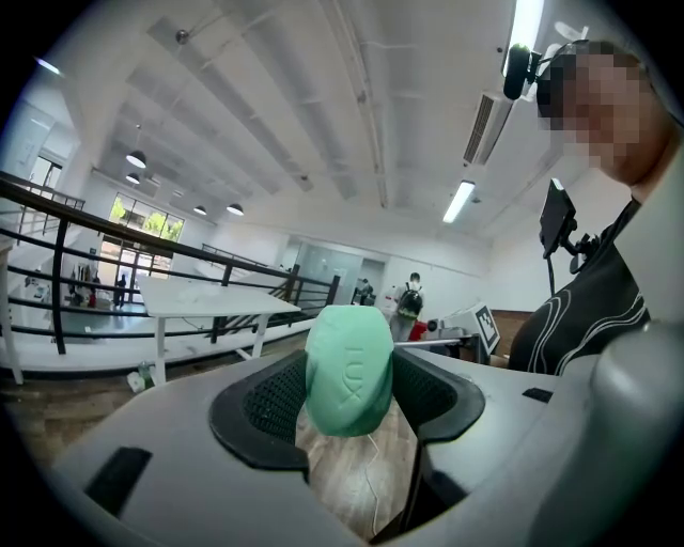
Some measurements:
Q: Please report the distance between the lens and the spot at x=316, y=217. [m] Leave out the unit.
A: 5.02
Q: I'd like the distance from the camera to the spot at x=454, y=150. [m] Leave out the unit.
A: 1.98
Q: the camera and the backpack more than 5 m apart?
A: No.
